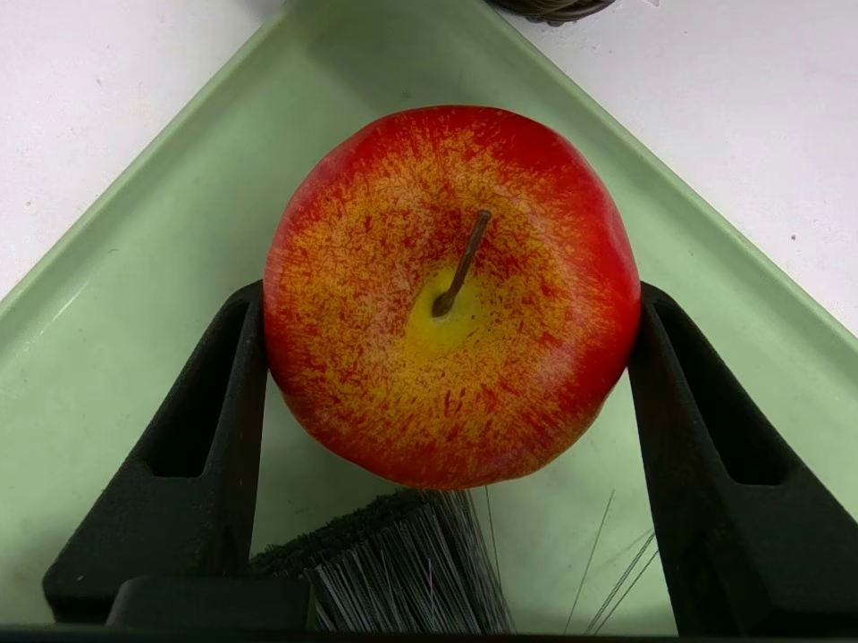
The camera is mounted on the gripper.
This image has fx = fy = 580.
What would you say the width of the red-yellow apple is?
Around 6.7 centimetres across.
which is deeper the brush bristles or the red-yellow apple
Looks like the brush bristles.
